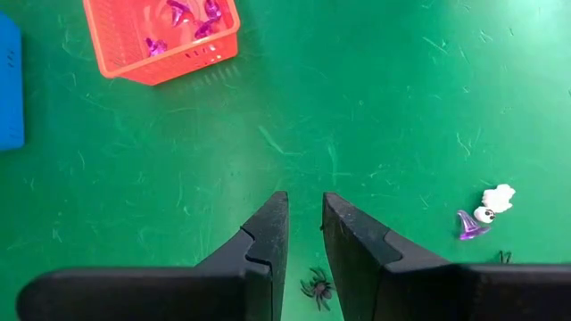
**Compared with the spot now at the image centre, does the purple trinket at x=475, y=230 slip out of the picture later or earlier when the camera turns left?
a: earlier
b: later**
a

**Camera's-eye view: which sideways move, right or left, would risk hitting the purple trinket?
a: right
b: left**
a

